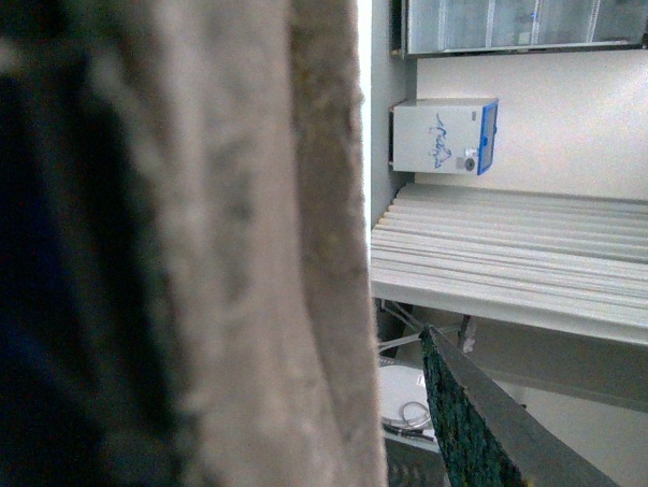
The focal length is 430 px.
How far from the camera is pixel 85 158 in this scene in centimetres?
6.1

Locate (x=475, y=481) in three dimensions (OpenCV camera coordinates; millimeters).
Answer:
(26, 41, 73)

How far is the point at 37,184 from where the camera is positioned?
0.061 m

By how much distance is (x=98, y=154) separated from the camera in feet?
0.202

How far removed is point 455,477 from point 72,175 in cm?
8.6

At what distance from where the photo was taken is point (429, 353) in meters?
0.097

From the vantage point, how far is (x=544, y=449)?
0.064 m

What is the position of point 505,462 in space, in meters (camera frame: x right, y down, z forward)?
(0.027, 0.033, 0.064)

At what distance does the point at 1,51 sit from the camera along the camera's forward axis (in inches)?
2.26

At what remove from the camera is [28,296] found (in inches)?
2.49

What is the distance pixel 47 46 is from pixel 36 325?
4.0cm

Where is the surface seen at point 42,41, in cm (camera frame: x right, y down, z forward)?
(-3.8, -2.7, 5.8)

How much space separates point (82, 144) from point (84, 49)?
13 millimetres

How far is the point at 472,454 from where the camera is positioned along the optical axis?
0.074 m

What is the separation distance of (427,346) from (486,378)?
0.021 metres

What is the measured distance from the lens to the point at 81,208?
0.063 metres
